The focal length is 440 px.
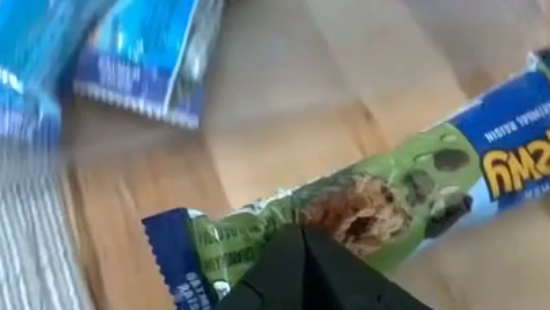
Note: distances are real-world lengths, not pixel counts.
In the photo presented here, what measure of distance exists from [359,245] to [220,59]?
0.077m

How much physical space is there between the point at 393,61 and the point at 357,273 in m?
0.091

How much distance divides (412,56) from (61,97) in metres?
0.115

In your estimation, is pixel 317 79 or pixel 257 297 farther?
pixel 317 79

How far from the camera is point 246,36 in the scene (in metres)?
0.151

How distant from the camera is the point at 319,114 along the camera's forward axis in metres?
0.138

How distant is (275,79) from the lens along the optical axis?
0.469 feet

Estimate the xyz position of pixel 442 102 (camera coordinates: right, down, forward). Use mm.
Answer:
(53, -17, 142)

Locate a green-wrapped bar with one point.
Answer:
(399,197)

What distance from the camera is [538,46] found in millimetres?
154

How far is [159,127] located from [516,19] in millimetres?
130

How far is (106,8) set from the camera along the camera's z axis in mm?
148

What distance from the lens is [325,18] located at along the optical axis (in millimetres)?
155

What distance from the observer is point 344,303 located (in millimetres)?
68

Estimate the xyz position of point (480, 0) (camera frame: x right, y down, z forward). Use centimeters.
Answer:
(7.4, -5.6, 16.3)

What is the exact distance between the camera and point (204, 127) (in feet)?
0.445

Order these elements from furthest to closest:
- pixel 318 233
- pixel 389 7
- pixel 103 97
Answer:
1. pixel 389 7
2. pixel 103 97
3. pixel 318 233

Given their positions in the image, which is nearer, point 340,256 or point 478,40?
point 340,256
